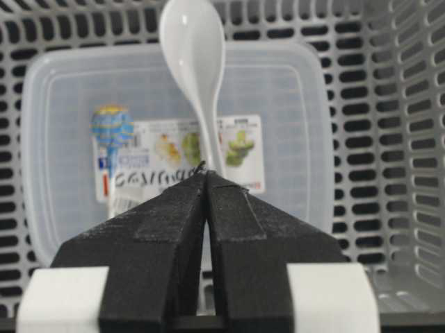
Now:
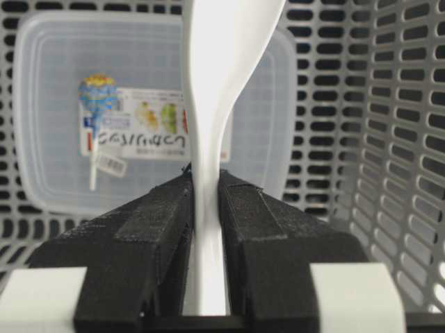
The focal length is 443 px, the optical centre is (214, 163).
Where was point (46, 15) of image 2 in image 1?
[55, 55]
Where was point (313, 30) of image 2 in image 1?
[333, 58]
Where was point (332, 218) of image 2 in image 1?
[391, 265]
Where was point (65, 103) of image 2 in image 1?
[77, 145]
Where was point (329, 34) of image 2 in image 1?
[350, 62]
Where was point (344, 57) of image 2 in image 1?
[371, 82]
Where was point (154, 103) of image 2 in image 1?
[174, 135]
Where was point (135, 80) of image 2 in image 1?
[152, 113]
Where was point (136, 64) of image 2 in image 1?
[152, 97]
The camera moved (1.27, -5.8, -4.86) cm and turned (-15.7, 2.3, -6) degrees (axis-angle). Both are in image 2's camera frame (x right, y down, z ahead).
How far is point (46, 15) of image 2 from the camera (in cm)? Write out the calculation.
Same point in image 1: (55, 55)
Lens distortion: small
Without the rotation = (55, 55) rotated by (15.7, -2.3, 6) degrees = (34, -110)
Parallax in y = -110 − 15 = -125 px
Pixels from centre = -110 − 163 = -273 px
Depth = (focal length × move down − pixels from centre × move ahead) ÷ parallax = (443 × (-5.8) − (-273) × (-4.86)) ÷ (-125) = (-2569.4 − 1326.78) ÷ (-125) = -3896.18 ÷ (-125) = 31.2 cm
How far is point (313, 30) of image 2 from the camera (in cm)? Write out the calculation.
Same point in image 1: (333, 58)
Lens distortion: small
Without the rotation = (333, 58) rotated by (15.7, -2.3, 6) degrees = (344, -66)
Parallax in y = -66 − 30 = -96 px
Pixels from centre = -66 − 163 = -229 px
Depth = (focal length × move down − pixels from centre × move ahead) ÷ parallax = (443 × (-5.8) − (-229) × (-4.86)) ÷ (-96) = (-2569.4 − 1112.94) ÷ (-96) = -3682.34 ÷ (-96) = 38.4 cm
